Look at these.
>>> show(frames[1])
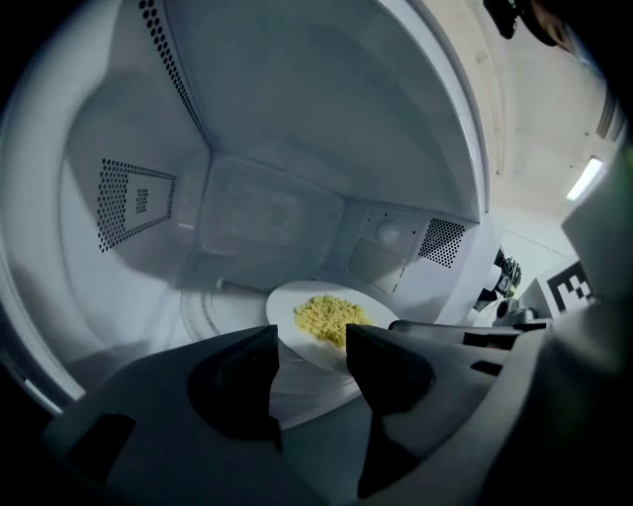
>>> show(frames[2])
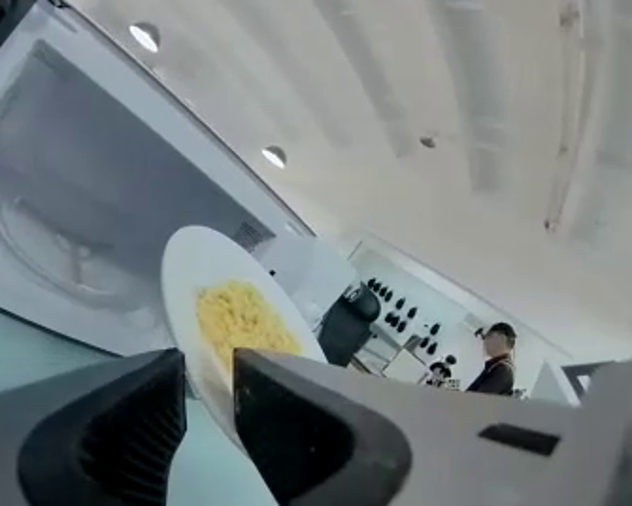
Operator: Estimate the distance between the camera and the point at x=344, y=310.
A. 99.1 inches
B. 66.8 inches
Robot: B. 66.8 inches
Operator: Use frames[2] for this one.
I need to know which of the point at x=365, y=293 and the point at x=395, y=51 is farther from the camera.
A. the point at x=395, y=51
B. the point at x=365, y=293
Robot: A. the point at x=395, y=51
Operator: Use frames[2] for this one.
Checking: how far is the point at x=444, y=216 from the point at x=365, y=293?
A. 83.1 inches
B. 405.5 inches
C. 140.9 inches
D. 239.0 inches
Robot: C. 140.9 inches
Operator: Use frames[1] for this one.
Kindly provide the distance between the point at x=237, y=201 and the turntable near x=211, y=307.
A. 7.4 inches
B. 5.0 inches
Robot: A. 7.4 inches
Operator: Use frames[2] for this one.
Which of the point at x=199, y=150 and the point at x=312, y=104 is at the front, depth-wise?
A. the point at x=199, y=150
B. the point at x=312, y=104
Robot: A. the point at x=199, y=150
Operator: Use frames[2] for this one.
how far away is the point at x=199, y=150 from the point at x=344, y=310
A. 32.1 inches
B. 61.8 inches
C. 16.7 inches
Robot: B. 61.8 inches
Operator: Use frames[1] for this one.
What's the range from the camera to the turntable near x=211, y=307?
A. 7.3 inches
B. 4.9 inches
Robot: B. 4.9 inches
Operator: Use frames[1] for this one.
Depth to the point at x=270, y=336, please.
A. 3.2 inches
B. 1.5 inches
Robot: A. 3.2 inches
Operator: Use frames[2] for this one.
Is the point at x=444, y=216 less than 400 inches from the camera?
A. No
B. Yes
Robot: B. Yes
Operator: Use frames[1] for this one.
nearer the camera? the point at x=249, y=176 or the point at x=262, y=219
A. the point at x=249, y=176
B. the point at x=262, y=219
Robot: A. the point at x=249, y=176
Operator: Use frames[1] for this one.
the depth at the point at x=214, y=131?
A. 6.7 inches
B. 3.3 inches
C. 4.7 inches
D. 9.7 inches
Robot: C. 4.7 inches
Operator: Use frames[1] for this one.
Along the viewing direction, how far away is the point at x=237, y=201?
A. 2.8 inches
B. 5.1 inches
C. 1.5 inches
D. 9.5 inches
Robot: D. 9.5 inches
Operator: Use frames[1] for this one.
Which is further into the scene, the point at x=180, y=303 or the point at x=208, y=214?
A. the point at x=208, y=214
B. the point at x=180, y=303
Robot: A. the point at x=208, y=214
